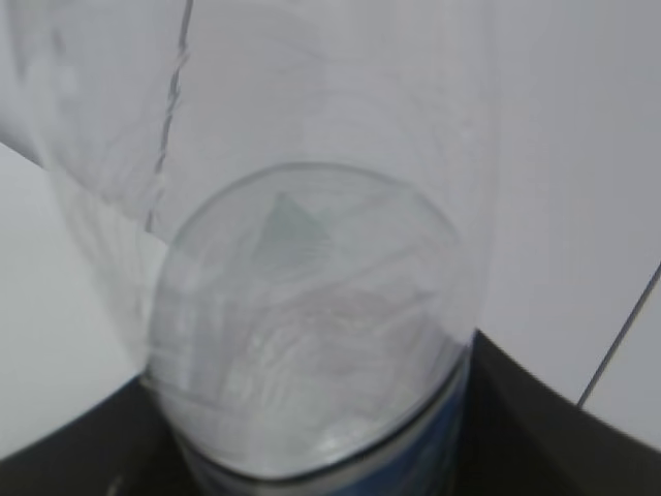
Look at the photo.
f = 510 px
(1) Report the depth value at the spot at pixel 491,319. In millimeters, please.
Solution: 359
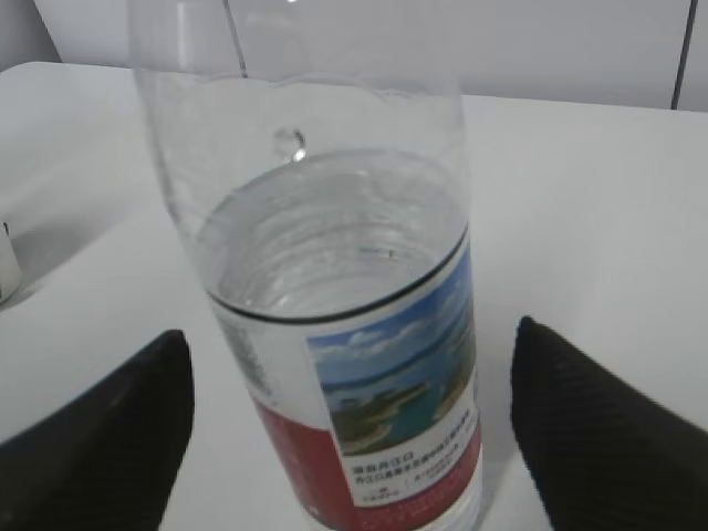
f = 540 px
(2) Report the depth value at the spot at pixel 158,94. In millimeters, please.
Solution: 595
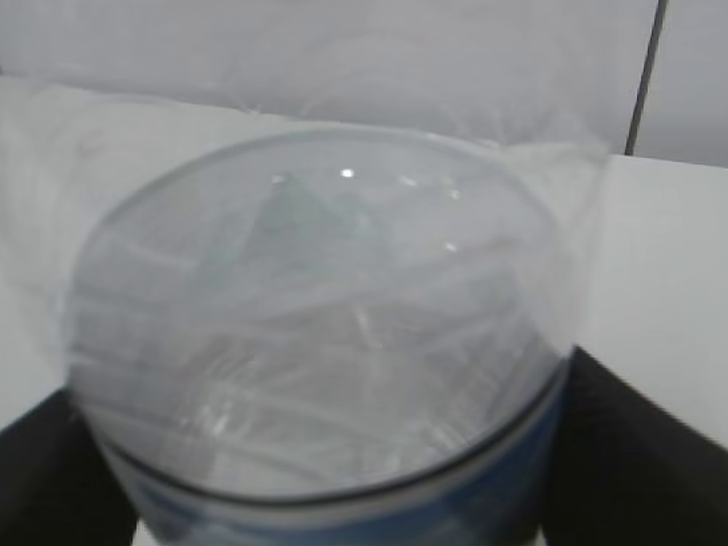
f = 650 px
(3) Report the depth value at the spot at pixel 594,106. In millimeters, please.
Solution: 320
